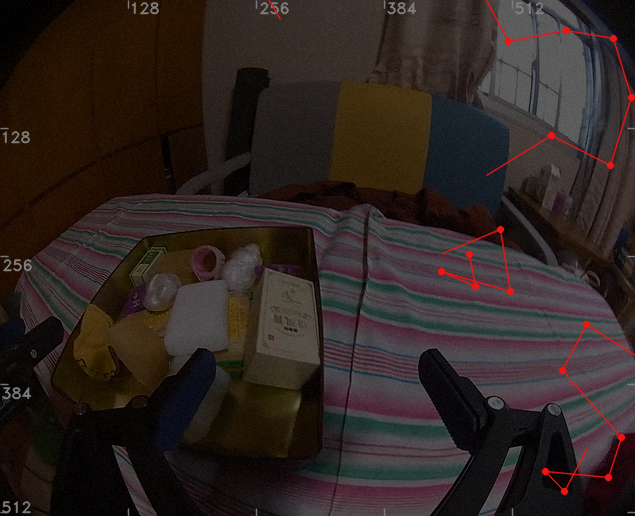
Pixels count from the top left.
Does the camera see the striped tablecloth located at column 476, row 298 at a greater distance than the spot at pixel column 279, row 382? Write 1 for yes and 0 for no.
1
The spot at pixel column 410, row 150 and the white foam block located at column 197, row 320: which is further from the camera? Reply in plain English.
Probably the spot at pixel column 410, row 150.
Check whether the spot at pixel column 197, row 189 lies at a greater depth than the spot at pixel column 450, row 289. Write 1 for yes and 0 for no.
1
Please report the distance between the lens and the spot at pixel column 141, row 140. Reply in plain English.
Roughly 793 millimetres.
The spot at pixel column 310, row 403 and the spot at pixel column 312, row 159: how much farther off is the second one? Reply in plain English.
The gap is 731 millimetres.
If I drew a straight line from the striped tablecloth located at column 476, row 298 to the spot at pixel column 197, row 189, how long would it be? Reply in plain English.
It comes to 834 millimetres.
